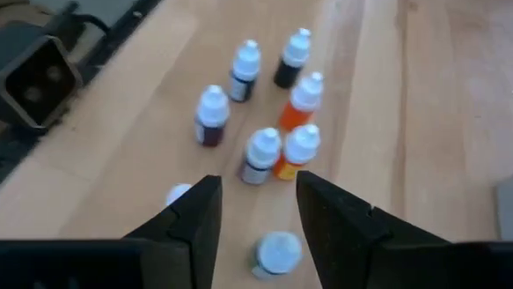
In the camera image, is it false that the small white-capped bottle located at <296, 48> isn't on the white cap located at <212, 109>'s right?
yes
If this image were shown on a transparent display and viewed from its front, is the white cap located at <212, 109> to the left or right of the small white-capped bottle located at <296, 48>?
left
